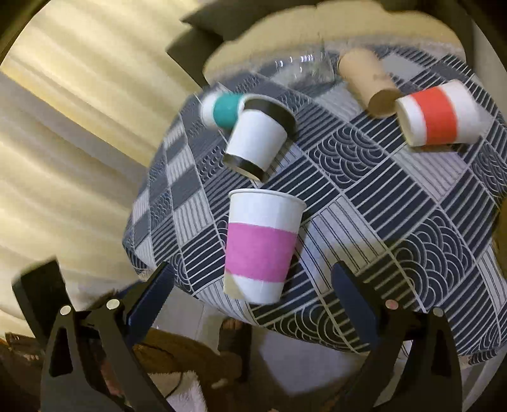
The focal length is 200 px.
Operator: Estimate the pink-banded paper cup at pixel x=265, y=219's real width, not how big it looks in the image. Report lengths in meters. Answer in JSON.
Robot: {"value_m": 0.058}
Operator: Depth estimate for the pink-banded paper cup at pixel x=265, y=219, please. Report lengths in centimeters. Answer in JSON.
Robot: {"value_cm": 15.1}
